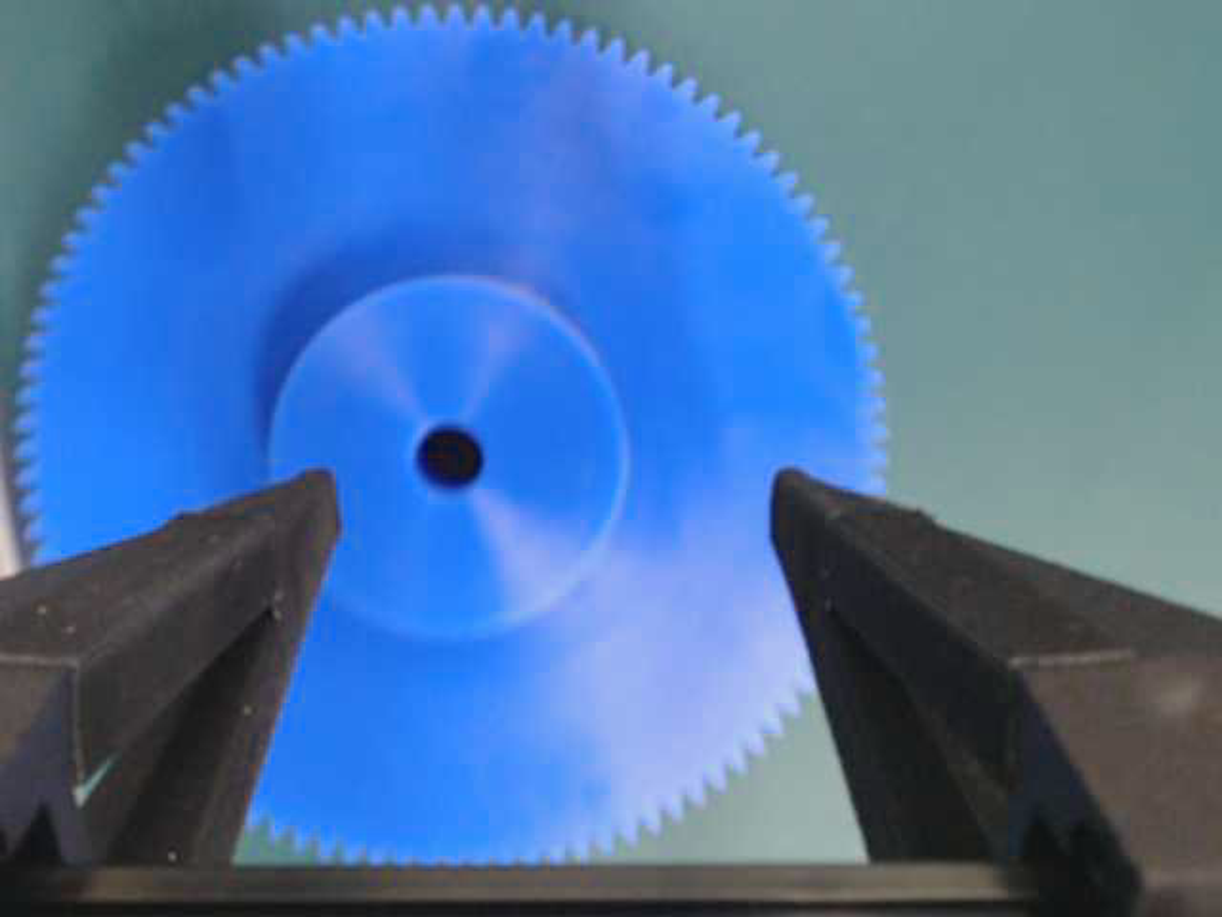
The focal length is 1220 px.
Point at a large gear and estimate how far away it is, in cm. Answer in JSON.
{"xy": [459, 459], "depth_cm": 20.8}
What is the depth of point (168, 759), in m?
0.131
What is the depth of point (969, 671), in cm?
9.9
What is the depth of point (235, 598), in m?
0.130
